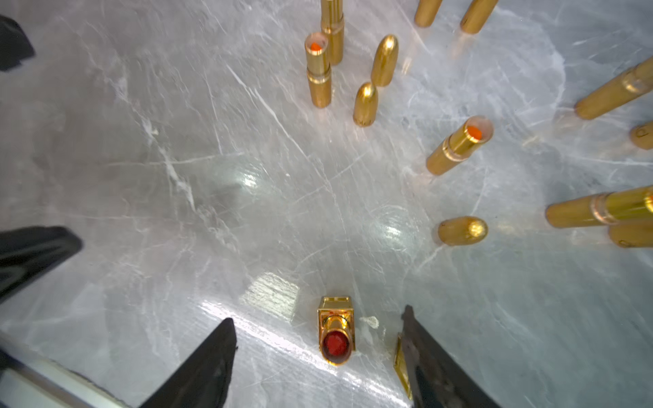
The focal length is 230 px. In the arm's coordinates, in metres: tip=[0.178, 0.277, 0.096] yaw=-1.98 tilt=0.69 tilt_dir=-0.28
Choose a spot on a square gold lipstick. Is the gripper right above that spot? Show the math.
Square gold lipstick: pixel (336, 332)
Where the gripper would land: (331, 295)
Gap right in the image ~ 0.006 m
Gap up in the image ~ -0.008 m
Image right, in the arm's axes = (cos(yaw), sin(yaw)) = (cos(-1.98), sin(-1.98)) = (-0.398, -0.917)
Image up, in the arm's axes = (-sin(yaw), cos(yaw)) = (0.917, -0.398)
Move = gap right * image right + gap up * image up = 0.006 * (-0.398, -0.917) + (-0.008) * (0.917, -0.398) = (-0.010, -0.002) m
New position = tip + move = (0.178, 0.277) + (-0.010, -0.002) = (0.168, 0.275) m
Length of the move = sqrt((-0.010)**2 + (-0.002)**2) = 0.010 m
Lined up (within 0.02 m)? 0.010 < 0.02, so yes
